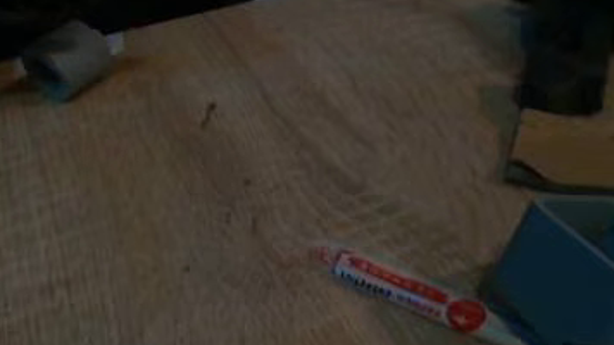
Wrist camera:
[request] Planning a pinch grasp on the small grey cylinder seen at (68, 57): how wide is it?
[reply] About 1.5 in.
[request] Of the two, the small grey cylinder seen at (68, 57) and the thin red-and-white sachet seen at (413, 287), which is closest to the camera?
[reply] The thin red-and-white sachet.
